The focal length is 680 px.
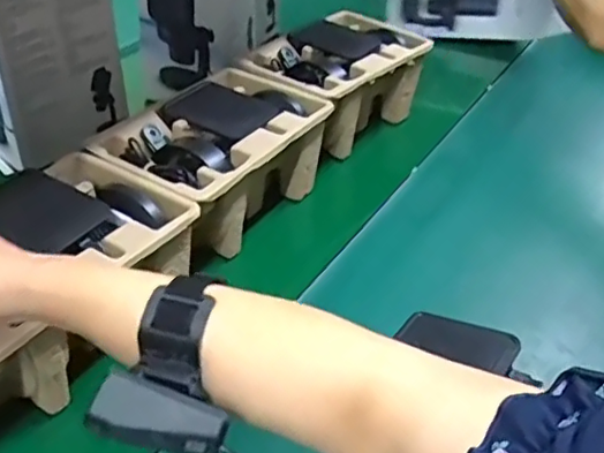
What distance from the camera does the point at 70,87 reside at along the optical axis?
0.765m

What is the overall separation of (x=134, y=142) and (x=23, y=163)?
20.3 cm

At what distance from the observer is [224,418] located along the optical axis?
0.350 meters

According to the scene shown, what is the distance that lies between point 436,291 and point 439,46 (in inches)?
27.49

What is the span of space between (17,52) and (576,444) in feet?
2.147

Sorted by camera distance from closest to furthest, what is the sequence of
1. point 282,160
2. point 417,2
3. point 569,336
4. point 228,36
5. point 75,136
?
point 569,336
point 282,160
point 75,136
point 228,36
point 417,2

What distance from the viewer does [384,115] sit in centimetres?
92.0

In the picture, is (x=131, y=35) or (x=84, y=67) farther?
(x=131, y=35)

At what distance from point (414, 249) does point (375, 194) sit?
24.2 cm

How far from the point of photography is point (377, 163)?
36.04 inches

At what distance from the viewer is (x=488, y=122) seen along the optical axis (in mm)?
898

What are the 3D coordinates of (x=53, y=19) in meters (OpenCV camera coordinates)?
(-0.259, -0.216, 0.718)

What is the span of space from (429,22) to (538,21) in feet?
0.586

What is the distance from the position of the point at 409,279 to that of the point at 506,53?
65.9cm

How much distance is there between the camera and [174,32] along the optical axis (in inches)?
34.40

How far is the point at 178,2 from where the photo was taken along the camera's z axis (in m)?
0.850

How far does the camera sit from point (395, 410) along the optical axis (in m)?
0.325

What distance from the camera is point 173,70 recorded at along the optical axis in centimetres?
90.6

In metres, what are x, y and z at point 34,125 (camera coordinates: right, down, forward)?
(-0.291, -0.110, 0.742)

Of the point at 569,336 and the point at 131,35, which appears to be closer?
the point at 569,336

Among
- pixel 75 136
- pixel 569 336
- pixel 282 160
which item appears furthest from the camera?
pixel 75 136

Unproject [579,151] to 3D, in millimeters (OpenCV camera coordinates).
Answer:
(359, -97, 883)

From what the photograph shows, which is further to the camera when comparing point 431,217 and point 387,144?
point 387,144
